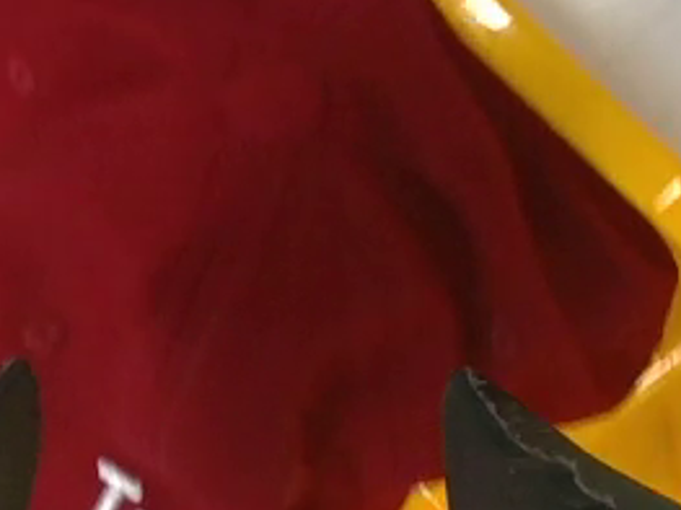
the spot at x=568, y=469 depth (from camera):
10.5 cm
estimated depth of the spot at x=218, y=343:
18.5 cm
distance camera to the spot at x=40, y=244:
18.9 cm
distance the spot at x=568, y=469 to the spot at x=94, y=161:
10.6 cm
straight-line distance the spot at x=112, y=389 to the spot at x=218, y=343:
3.0 cm
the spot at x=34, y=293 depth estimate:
19.6 cm
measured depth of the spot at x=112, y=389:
20.0 cm
